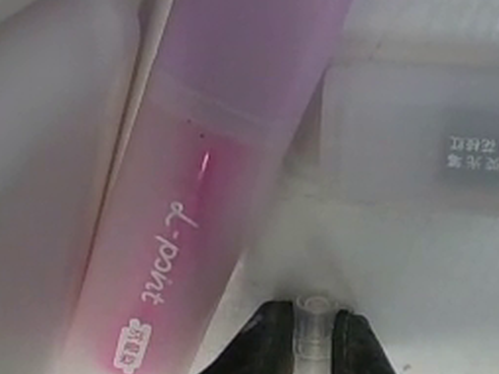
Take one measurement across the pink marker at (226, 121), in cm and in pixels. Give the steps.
True size: about 2.3 cm
Endpoints: (145, 93), (290, 144)
Apparent size = sqrt((290 - 145)^2 + (144 - 93)^2) = 154 px
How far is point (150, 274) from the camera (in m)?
0.130
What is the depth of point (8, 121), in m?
0.075
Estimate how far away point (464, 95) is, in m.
0.118
